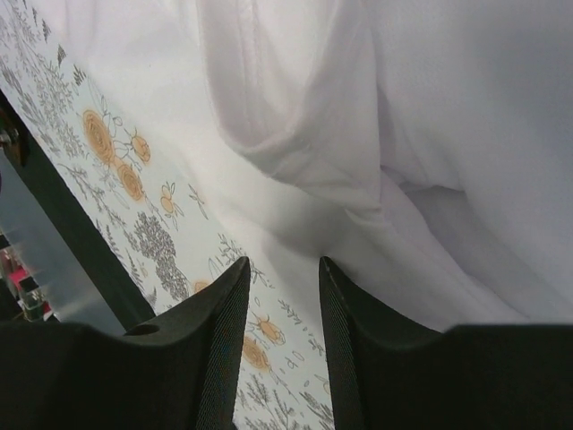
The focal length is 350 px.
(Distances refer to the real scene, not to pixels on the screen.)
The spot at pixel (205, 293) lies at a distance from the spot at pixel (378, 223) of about 55 mm.
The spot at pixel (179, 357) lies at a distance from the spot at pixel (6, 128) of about 439 mm.
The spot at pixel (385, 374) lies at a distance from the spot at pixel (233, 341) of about 62 mm.
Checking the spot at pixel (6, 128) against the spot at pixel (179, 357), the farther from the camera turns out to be the spot at pixel (6, 128).
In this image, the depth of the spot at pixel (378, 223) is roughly 105 mm.
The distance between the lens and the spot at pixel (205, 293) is 102 mm.
